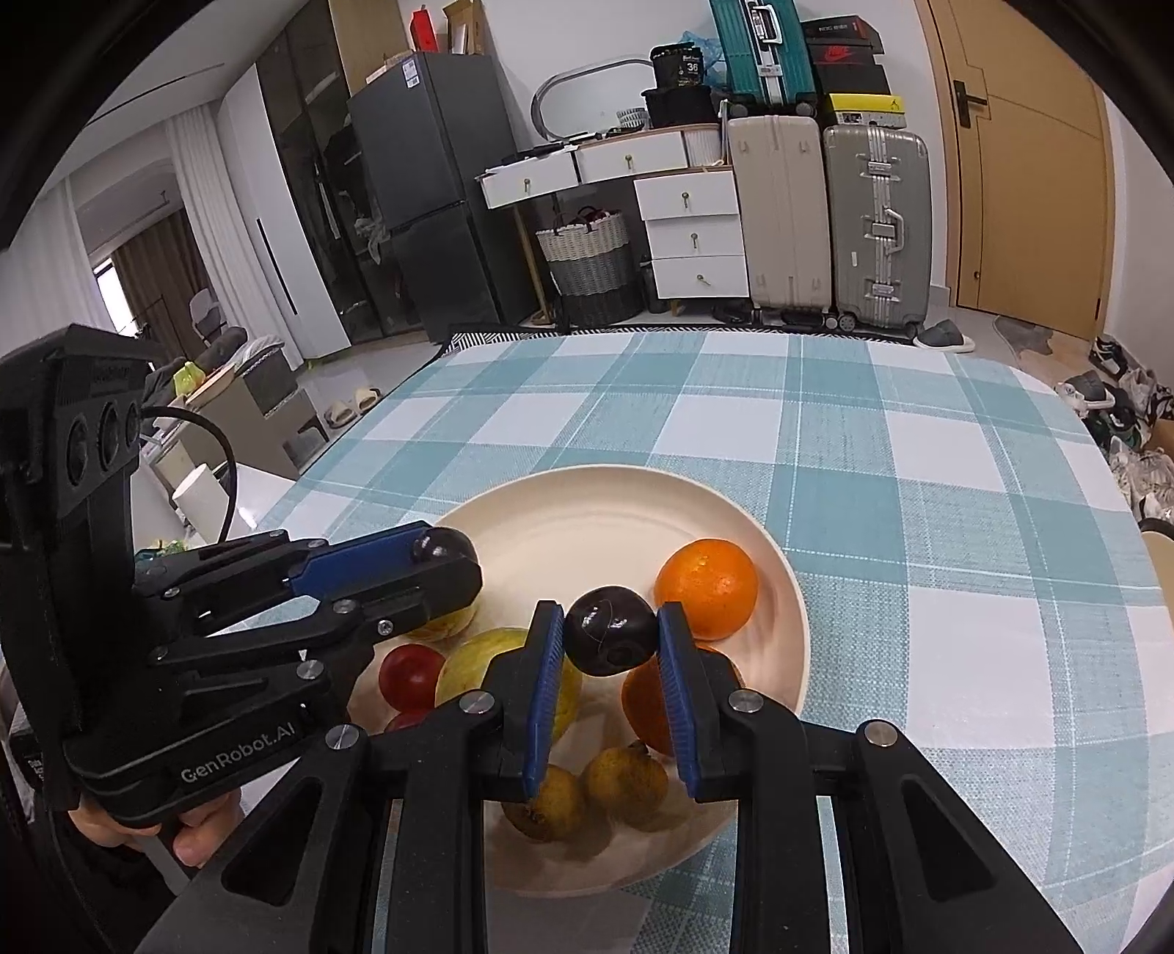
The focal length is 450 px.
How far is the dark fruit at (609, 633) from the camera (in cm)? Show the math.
Real span ≈ 2.4 cm
Edges: (595, 590), (623, 672)
Span in pixels = √((623 - 595)² + (672 - 590)²) = 87 px
Depth = focal length · real span / span in pixels = 450 · 2.4 / 87 = 12.4 cm
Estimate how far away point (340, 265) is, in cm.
226.6
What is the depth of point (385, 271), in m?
2.195
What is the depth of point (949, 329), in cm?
118.6
